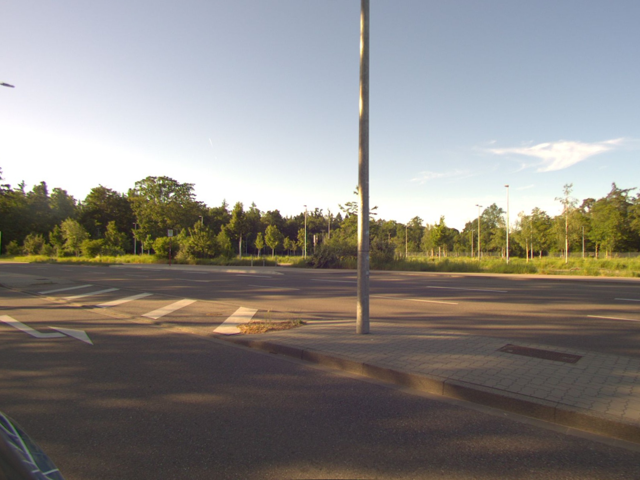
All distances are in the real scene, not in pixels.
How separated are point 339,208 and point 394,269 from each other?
6.71 meters

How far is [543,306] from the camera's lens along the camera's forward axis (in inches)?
375

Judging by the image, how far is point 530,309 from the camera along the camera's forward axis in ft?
29.9

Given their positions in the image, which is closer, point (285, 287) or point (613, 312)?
point (613, 312)

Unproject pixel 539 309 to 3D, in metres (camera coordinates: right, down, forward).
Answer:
(5.04, 1.55, 8.99)

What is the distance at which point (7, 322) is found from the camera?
872 cm

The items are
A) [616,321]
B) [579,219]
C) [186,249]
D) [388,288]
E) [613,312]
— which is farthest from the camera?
[186,249]

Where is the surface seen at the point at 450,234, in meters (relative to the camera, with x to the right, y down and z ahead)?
(15.39, -0.60, 46.57)

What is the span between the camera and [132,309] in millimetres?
10459

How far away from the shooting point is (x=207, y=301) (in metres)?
11.6

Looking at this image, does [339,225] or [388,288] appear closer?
[388,288]

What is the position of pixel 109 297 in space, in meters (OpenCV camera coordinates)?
(-6.67, 1.78, 12.95)

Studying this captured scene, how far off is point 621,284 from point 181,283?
18495mm

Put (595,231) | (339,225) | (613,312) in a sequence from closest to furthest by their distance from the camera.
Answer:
(613,312)
(339,225)
(595,231)

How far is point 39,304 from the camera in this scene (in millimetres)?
11784

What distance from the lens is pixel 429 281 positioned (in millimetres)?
17974

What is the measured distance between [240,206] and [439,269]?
22.3 m

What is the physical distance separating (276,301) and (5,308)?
7.16 meters

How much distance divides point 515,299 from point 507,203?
34.4m

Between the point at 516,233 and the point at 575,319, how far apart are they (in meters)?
52.0

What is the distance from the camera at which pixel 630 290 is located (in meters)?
13.0

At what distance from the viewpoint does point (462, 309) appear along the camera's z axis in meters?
9.33

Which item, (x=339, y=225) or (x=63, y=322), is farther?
(x=339, y=225)
